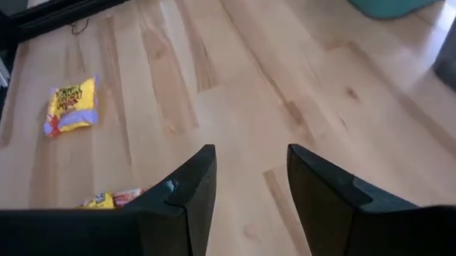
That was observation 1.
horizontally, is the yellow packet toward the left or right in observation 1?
left
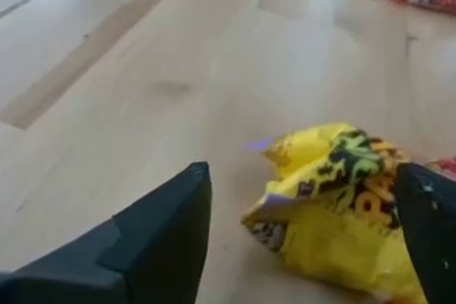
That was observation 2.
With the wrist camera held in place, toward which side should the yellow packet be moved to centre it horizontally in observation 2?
left
